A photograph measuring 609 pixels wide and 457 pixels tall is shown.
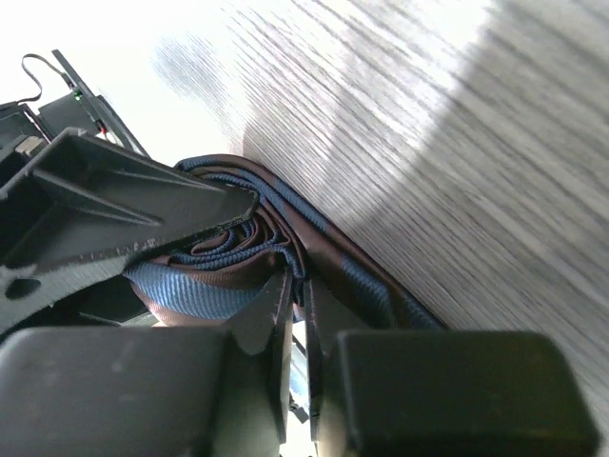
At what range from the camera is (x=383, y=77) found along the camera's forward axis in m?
0.07

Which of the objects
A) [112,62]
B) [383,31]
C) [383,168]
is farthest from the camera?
[112,62]

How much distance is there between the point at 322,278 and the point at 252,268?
0.02 meters

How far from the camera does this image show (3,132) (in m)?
0.44

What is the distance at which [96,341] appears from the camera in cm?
3.4

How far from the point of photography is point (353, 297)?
11.1 cm

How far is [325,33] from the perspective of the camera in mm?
71

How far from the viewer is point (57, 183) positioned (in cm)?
13.3

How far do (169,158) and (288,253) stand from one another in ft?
0.68

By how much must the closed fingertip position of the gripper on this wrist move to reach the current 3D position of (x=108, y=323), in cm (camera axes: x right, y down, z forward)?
(-8.1, 2.2, 0.6)

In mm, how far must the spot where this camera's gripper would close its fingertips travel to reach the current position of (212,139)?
75

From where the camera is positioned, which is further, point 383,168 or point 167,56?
point 167,56

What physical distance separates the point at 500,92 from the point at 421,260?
0.160 feet

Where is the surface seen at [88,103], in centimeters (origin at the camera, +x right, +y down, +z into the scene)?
(-28.4, -16.3, 48.3)

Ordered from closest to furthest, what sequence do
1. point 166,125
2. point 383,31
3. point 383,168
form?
point 383,31 → point 383,168 → point 166,125

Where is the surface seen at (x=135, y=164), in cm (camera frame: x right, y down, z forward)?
(-6.7, -2.5, 14.7)

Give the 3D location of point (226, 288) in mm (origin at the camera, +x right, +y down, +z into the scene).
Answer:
(-27, 20, 126)

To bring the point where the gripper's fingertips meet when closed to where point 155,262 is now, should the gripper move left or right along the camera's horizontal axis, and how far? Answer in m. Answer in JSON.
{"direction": "left", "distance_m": 0.050}

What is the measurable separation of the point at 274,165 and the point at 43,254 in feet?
0.28

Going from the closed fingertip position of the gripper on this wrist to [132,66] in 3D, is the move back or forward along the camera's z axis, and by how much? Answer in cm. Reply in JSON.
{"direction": "forward", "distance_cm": 6.6}

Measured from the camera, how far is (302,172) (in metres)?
0.12

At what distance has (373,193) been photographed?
0.09 meters

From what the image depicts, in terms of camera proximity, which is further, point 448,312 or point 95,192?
point 95,192

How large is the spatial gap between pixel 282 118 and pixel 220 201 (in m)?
0.05

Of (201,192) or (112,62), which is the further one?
(112,62)

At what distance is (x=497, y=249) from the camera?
0.07m
